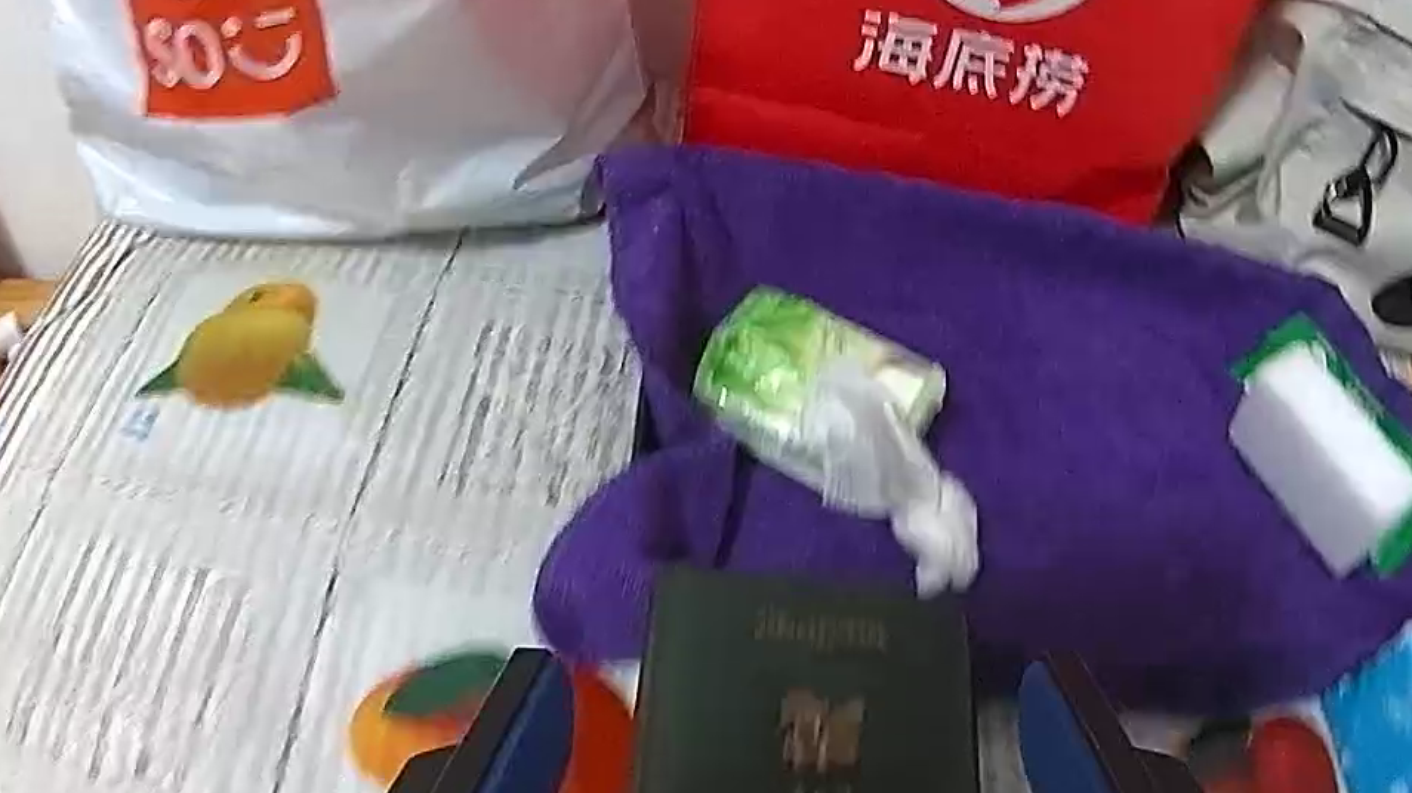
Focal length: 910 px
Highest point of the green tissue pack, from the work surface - 3.3 centimetres.
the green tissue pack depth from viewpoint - 29.9 centimetres.
